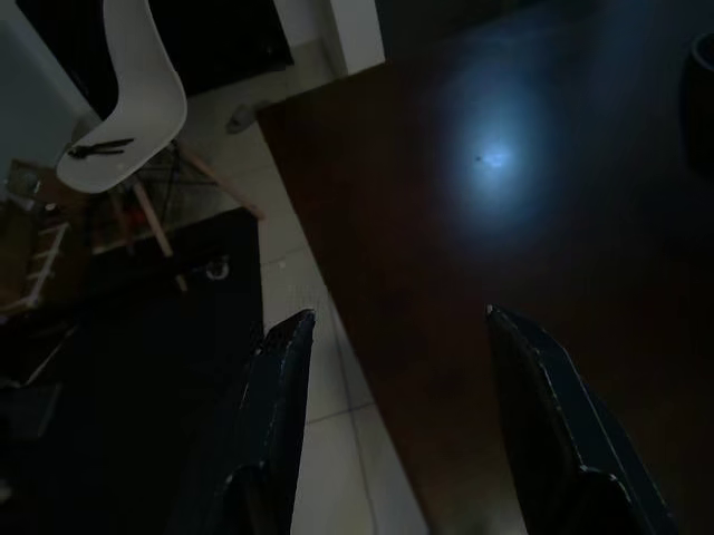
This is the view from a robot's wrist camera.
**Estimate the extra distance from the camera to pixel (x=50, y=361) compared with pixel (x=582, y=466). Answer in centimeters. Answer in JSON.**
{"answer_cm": 107.9}

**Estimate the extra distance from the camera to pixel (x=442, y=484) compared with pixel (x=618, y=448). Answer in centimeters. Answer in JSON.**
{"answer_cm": 16.8}

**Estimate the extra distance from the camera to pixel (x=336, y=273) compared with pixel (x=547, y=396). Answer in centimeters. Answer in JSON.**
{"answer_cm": 26.6}

